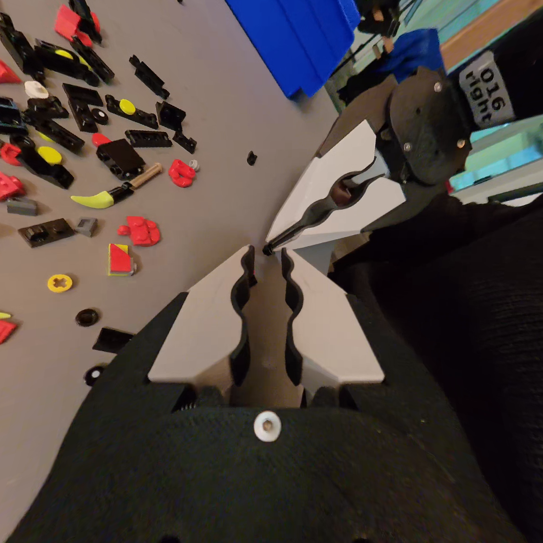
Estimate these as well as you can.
What depth does the camera see the red rounded plate located at (142, 230) at?
A. 0.031 meters B. 0.124 meters C. 0.062 meters D. 0.250 meters
B
Compute the depth of the curved yellow-green horn located at (94, 200) in camera coordinates.
A. 0.113 meters B. 0.078 meters
A
Range to the red-and-yellow sloped block located at (119, 260)?
A. 0.023 meters B. 0.110 meters C. 0.241 meters D. 0.050 meters
B
Relative to the camera, is the blue ribbed plastic bin located at (293, 44) nearer than the grey bench located at (205, 73)?
A. Yes B. No
B
